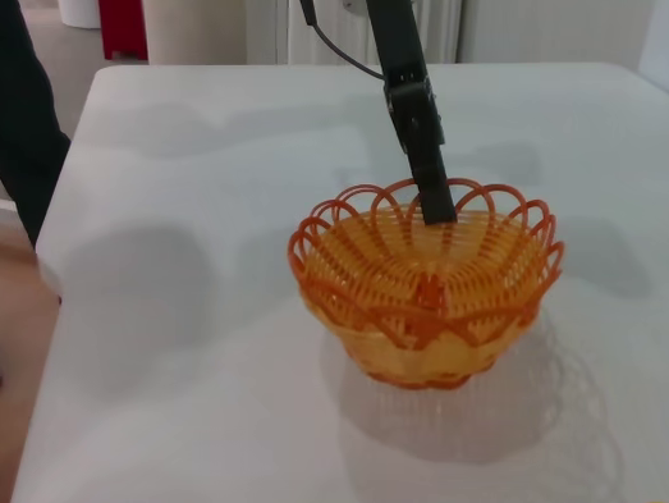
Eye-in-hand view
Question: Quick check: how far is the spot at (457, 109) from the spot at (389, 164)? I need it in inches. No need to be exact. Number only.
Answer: 6

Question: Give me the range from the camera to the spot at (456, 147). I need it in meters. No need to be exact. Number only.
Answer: 0.66

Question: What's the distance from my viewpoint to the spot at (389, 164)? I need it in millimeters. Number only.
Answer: 624

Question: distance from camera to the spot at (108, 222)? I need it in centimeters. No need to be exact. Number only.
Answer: 53

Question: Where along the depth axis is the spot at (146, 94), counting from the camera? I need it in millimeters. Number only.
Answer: 761

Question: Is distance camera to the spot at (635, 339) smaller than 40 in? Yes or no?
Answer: yes

